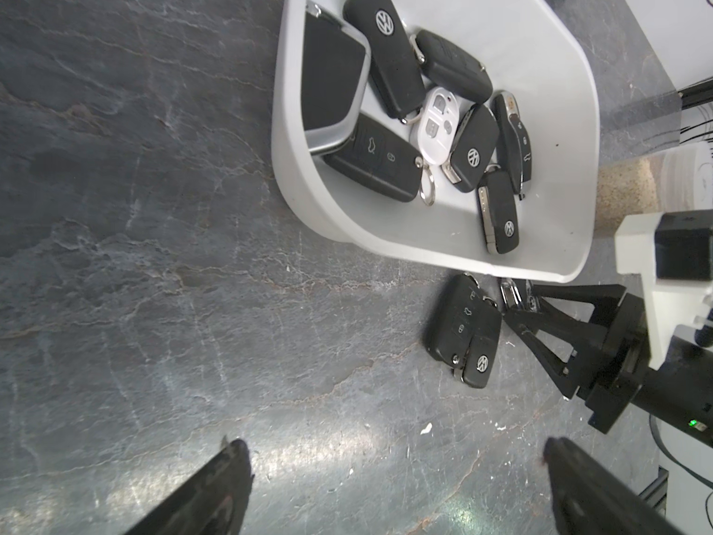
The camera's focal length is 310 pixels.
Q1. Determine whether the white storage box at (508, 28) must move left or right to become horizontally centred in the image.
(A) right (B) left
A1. B

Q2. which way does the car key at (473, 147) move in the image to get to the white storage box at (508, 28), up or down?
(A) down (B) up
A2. B

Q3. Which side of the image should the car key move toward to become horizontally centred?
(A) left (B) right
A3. A

